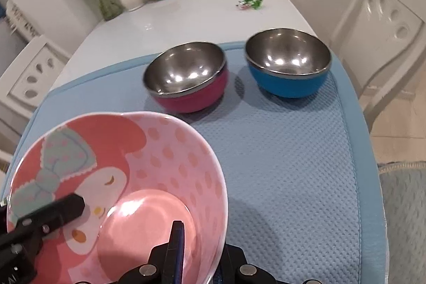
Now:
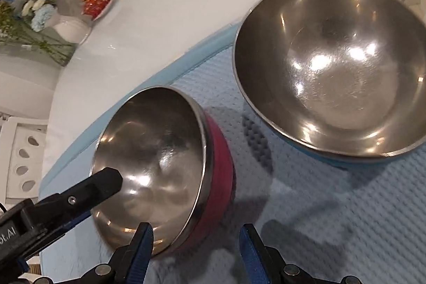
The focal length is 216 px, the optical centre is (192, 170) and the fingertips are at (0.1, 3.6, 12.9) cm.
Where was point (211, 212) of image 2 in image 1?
[205, 94]
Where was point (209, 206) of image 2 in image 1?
[206, 89]
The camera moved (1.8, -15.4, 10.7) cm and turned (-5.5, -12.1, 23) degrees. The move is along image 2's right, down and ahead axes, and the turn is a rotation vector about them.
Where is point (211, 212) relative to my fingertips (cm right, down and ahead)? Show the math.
Match in image 1: (205, 94)
Lens distortion: too large to triangulate
Depth ~ 11.8 cm
Right of the camera = (x - centre x) * depth / focal length = (211 - 192) * 11.8 / 216 = 1.0 cm
Down from the camera = (y - centre y) * depth / focal length = (212 - 170) * 11.8 / 216 = 2.3 cm
Offset = (right, down, depth) - fingertips = (1.0, 2.3, 11.8) - (0.1, 3.6, 12.9) = (0.9, -1.3, -1.1) cm
Between the fingers? maybe
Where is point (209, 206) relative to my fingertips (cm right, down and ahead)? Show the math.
Match in image 1: (206, 89)
Lens distortion: too large to triangulate
Depth ~ 11.3 cm
Right of the camera = (x - centre x) * depth / focal length = (209 - 192) * 11.3 / 216 = 0.9 cm
Down from the camera = (y - centre y) * depth / focal length = (206 - 170) * 11.3 / 216 = 1.9 cm
Offset = (right, down, depth) - fingertips = (0.9, 1.9, 11.3) - (0.1, 3.6, 12.9) = (0.8, -1.7, -1.6) cm
Between the fingers? no
